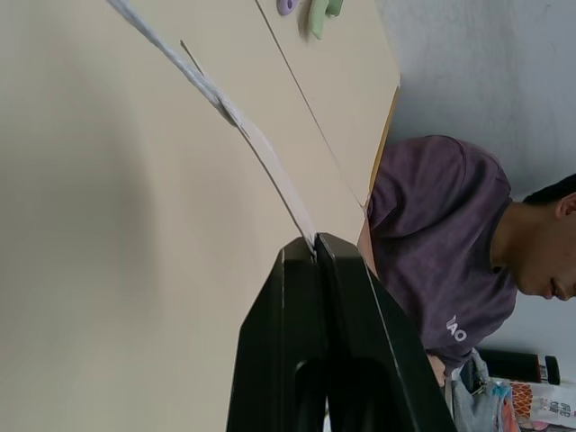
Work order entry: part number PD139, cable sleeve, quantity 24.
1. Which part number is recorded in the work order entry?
The part number recorded in the entry is PD139.
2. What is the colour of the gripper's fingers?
Black
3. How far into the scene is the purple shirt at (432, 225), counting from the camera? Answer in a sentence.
Along the camera's viewing axis, the purple shirt at (432, 225) is 66 centimeters out.
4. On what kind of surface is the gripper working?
The gripper is working over a plain, light beige tabletop.
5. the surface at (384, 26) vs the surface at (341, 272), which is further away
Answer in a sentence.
Comparing the surface at (384, 26) with the surface at (341, 272), the object at greater depth is the surface at (384, 26).
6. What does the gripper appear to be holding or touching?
A thin white strip
